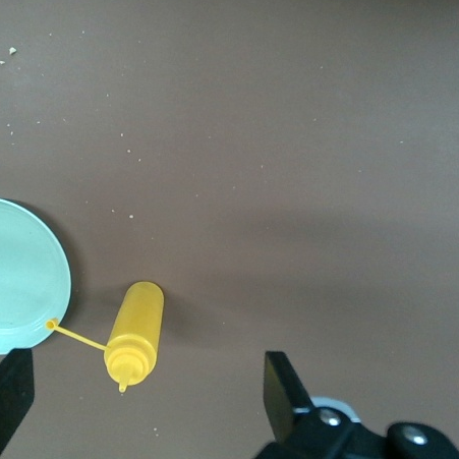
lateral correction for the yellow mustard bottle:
left
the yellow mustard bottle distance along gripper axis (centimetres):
18
